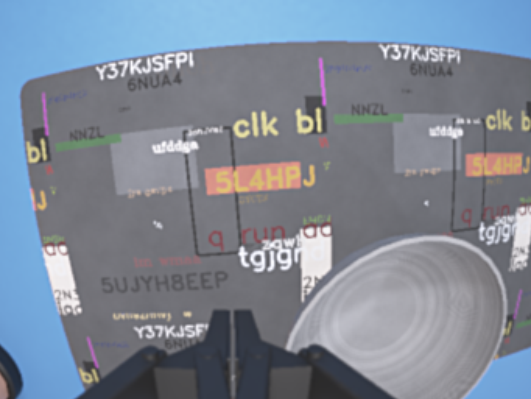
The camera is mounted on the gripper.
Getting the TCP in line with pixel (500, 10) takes twenty-three centimetres right and eighteen centimetres up.
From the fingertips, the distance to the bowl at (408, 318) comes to twenty-two centimetres.
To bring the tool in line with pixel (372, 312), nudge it right.
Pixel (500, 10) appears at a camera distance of twenty-one centimetres.
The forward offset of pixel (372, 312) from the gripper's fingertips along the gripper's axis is fourteen centimetres.
